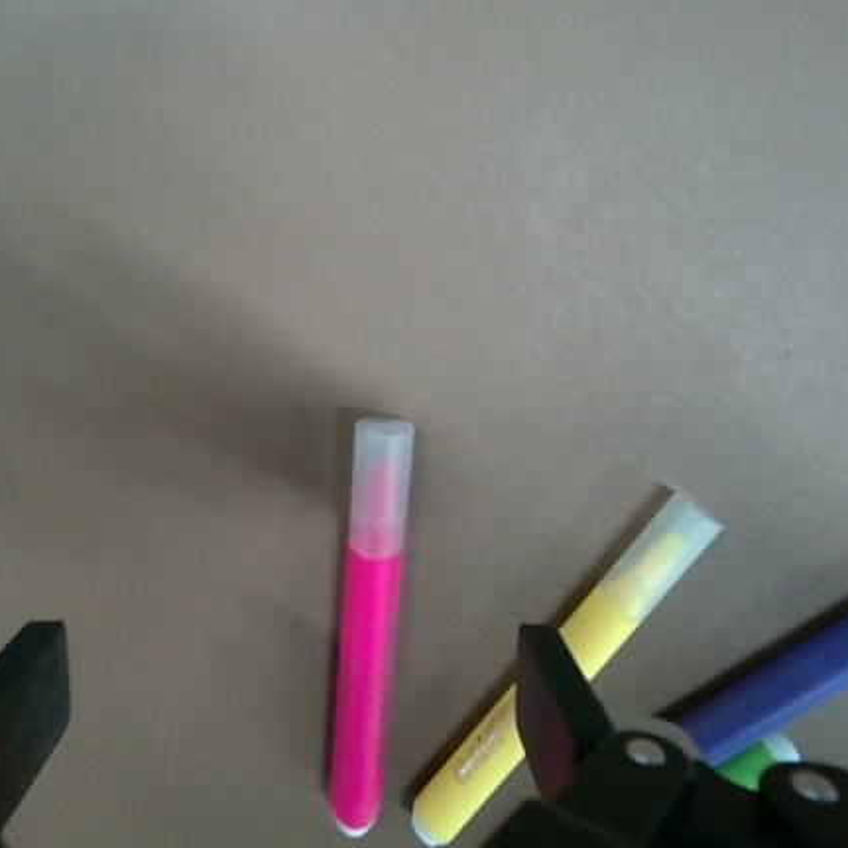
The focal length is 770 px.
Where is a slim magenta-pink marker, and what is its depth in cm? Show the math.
Pixel: (368, 662)
Opposite edges: (340, 625), (395, 630)
Size in pixels = sqrt((395 - 340)^2 + (630 - 625)^2) = 55 px
Physical size: about 1.6 cm
Distance from the camera = focal length * physical size / size in pixels = 770 * 1.6 / 55 = 22.4 cm
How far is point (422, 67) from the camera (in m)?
0.179
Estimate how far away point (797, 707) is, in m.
0.213
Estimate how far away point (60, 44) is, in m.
0.179
